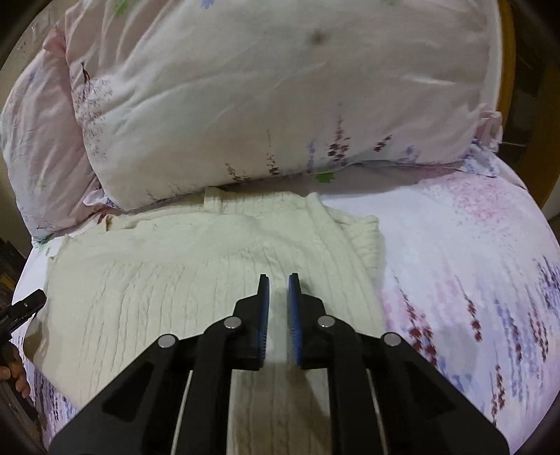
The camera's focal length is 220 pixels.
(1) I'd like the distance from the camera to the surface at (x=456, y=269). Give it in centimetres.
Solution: Estimated at 13.6 centimetres.
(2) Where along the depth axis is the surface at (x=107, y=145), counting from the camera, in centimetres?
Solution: I'd estimate 16.8 centimetres.
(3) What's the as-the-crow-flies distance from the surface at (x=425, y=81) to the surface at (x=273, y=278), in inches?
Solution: I'd say 7.8 inches.
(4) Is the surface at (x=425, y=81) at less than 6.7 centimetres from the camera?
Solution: nope
